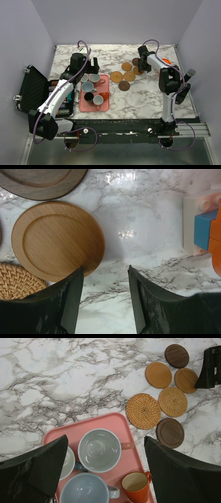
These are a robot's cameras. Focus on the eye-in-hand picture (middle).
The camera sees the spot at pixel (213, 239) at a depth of 11.7 cm.
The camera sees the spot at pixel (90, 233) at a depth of 13.6 cm.
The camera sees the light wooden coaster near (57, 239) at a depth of 13.4 cm.
